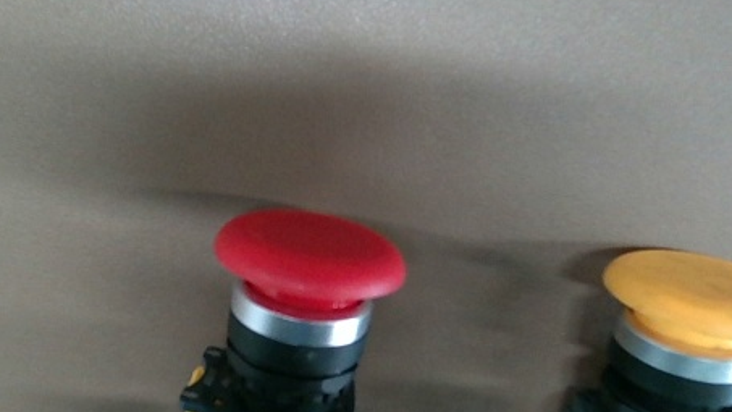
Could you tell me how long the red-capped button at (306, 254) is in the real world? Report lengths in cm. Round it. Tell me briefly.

4 cm or so.

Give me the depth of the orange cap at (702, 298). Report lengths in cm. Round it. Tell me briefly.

Approximately 13 cm.

